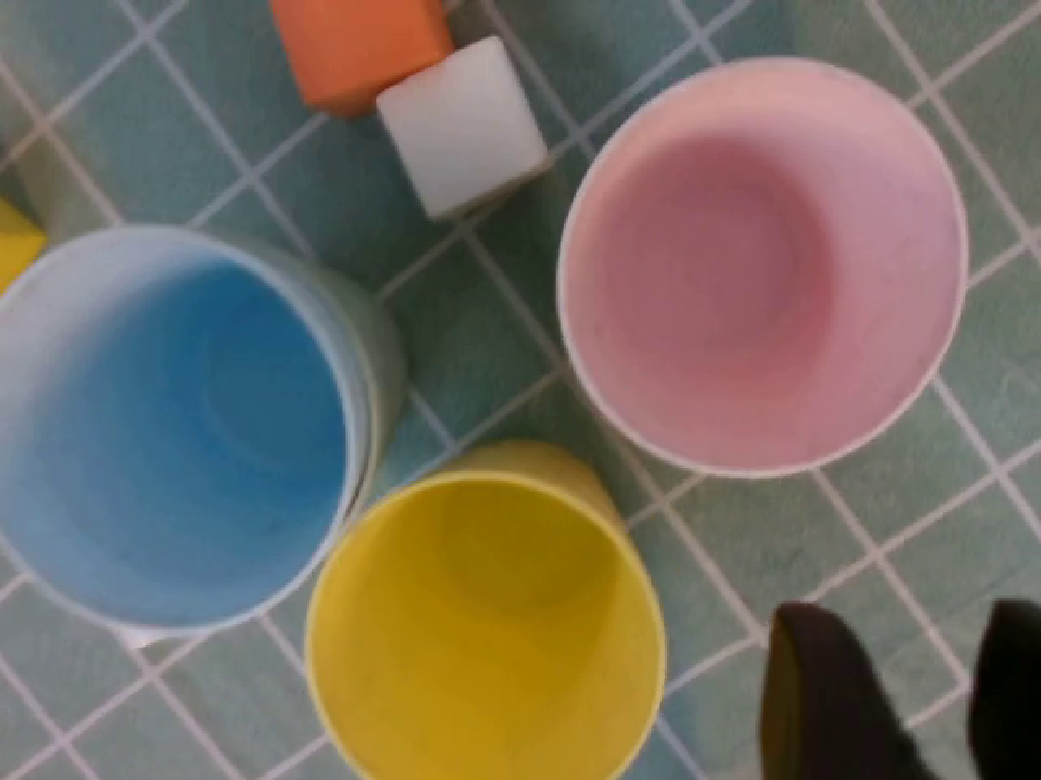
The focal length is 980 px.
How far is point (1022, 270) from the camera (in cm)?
25.7
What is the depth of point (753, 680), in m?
0.279
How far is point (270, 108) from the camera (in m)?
0.267
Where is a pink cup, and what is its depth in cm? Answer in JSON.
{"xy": [763, 262], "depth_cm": 25.7}
